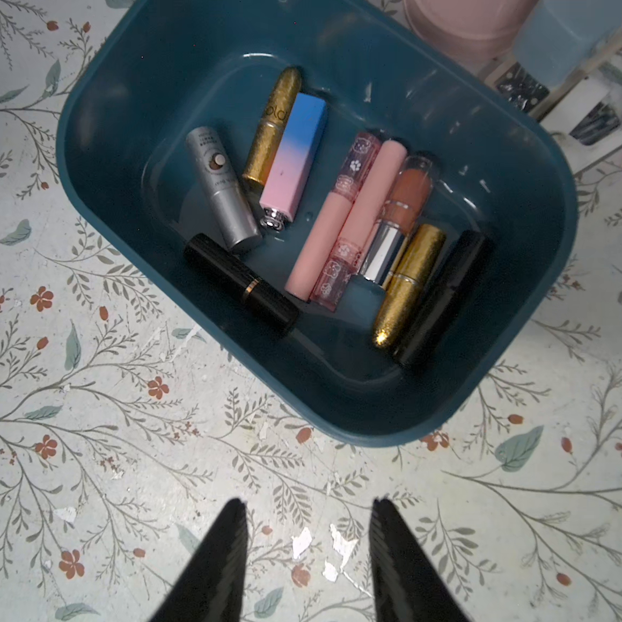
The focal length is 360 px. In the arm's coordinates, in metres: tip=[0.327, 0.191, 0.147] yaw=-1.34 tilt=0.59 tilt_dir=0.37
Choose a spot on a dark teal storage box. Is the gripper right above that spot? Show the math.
Dark teal storage box: pixel (187, 65)
Spot straight below the gripper: (336, 428)
Offset right in the image ≈ -0.092 m
Offset up in the image ≈ 0.212 m
Image right, in the arm's axes = (cos(yaw), sin(yaw)) = (cos(-1.34), sin(-1.34)) = (0.229, -0.973)
Image up, in the arm's axes = (-sin(yaw), cos(yaw)) = (0.973, 0.229)
Move = offset right · image right + offset up · image up = -0.092 · (0.229, -0.973) + 0.212 · (0.973, 0.229) = (0.185, 0.138) m
New position = tip + move = (0.327, 0.191) + (0.185, 0.138) = (0.512, 0.329) m
Length of the move = √(0.185² + 0.138²) = 0.231 m
Lined up (within 0.02 m)? 0.231 ≥ 0.02, so no
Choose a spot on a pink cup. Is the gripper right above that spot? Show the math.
Pink cup: pixel (470, 28)
Spot straight below the gripper: (336, 428)
Offset right in the image ≈ 0.081 m
Offset up in the image ≈ 0.222 m
Image right, in the arm's axes = (cos(yaw), sin(yaw)) = (cos(-1.34), sin(-1.34)) = (0.229, -0.973)
Image up, in the arm's axes = (-sin(yaw), cos(yaw)) = (0.973, 0.229)
Move = offset right · image right + offset up · image up = 0.081 · (0.229, -0.973) + 0.222 · (0.973, 0.229) = (0.235, -0.028) m
New position = tip + move = (0.327, 0.191) + (0.235, -0.028) = (0.562, 0.163) m
Length of the move = √(0.235² + (-0.028)²) = 0.237 m
Lined up (within 0.02 m)? 0.237 ≥ 0.02, so no
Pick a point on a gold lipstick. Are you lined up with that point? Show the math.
Gold lipstick: pixel (412, 273)
Spot straight below the gripper: (336, 428)
Offset right in the image ≈ 0.046 m
Offset up in the image ≈ 0.087 m
Image right, in the arm's axes = (cos(yaw), sin(yaw)) = (cos(-1.34), sin(-1.34)) = (0.229, -0.973)
Image up, in the arm's axes = (-sin(yaw), cos(yaw)) = (0.973, 0.229)
Move = offset right · image right + offset up · image up = 0.046 · (0.229, -0.973) + 0.087 · (0.973, 0.229) = (0.095, -0.025) m
New position = tip + move = (0.327, 0.191) + (0.095, -0.025) = (0.422, 0.166) m
Length of the move = √(0.095² + (-0.025)²) = 0.098 m
Lined up (within 0.02 m)? 0.098 ≥ 0.02, so no
